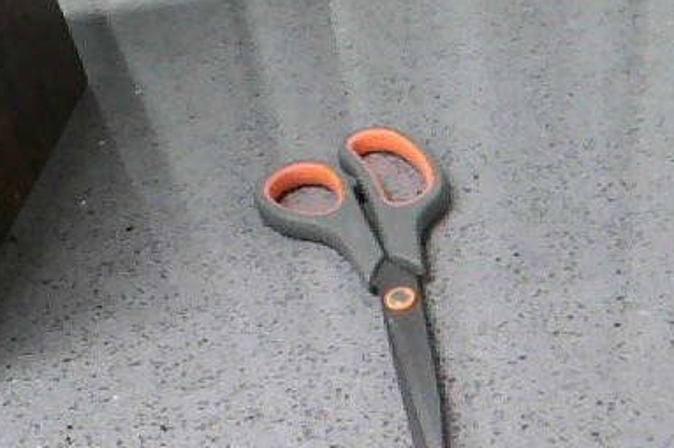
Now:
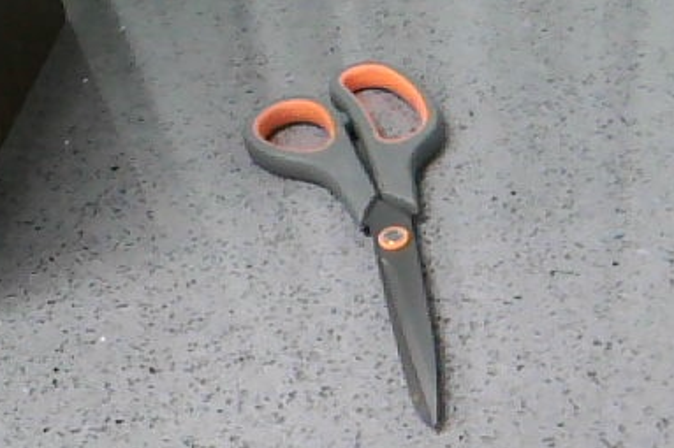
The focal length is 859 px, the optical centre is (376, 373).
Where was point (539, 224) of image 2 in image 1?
[542, 284]
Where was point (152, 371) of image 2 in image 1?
[163, 429]
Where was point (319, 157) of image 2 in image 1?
[328, 218]
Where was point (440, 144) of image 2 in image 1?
[445, 207]
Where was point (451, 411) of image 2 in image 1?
out of view
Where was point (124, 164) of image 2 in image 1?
[138, 224]
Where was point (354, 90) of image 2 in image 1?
[362, 154]
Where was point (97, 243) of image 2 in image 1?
[112, 302]
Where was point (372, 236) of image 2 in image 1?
[379, 296]
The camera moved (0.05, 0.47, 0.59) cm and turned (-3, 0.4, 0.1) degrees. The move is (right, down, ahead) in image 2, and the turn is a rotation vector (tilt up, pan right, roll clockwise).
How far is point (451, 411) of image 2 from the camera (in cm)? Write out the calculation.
Match in image 1: out of view, so can't triangulate
Depth ≈ 25.8 cm
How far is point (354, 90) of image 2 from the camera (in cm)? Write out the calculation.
Match in image 1: (362, 154)
Lens distortion: small
Corrected for the turn = (362, 154) rotated by (3, -0.4, -0.1) degrees = (355, 105)
Shift in y = 105 - 90 = 15 px
Pixels from centre = 105 - 373 = -268 px
Depth = (focal length * move down - pixels from centre * move ahead) / shift = (859 * 0.47 - (-268) * 0.59) / 15 = (403.73 - (-158.12)) / 15 = 561.85 / 15 = 37.5 cm
